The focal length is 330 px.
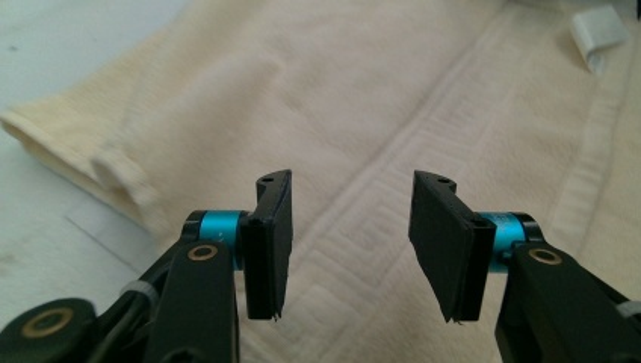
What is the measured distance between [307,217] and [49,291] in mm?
115

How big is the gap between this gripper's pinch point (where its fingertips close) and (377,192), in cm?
6.0

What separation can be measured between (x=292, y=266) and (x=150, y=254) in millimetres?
64

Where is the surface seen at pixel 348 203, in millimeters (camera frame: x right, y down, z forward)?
(14, 11, 166)

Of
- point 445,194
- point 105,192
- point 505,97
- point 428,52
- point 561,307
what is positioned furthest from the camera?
point 428,52

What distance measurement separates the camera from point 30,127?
19.2 centimetres

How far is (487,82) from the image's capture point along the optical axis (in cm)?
22.7

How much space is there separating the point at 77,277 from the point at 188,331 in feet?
0.415

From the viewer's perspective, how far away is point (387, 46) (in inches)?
10.04

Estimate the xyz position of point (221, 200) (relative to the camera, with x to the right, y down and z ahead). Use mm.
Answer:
(-50, 10, 167)

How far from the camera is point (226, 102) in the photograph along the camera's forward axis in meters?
0.201

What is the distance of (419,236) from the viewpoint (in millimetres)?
102

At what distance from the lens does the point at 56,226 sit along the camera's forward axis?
157mm

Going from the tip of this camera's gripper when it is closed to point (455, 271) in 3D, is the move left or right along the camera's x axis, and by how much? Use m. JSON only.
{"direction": "right", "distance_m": 0.022}

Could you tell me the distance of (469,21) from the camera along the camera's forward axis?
27.8 cm

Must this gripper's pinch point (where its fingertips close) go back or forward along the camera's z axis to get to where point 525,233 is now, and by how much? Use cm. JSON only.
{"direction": "back", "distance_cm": 3.6}

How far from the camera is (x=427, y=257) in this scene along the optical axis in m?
0.094

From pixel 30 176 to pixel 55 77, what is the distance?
0.093 m

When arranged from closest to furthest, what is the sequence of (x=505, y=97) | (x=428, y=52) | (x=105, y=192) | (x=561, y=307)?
(x=561, y=307) → (x=105, y=192) → (x=505, y=97) → (x=428, y=52)

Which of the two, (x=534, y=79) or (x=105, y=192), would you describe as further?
(x=534, y=79)

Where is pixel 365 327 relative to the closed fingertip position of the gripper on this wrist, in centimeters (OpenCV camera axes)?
(0.8, 5.1, 1.7)

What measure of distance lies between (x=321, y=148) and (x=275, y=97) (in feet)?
0.178

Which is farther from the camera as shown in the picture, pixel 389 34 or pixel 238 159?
pixel 389 34

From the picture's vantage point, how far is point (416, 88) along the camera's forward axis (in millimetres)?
223

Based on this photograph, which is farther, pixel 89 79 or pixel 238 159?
pixel 89 79

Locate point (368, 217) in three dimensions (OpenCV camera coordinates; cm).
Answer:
(2.3, 1.7, 16.1)

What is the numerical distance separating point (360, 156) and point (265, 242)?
119 mm
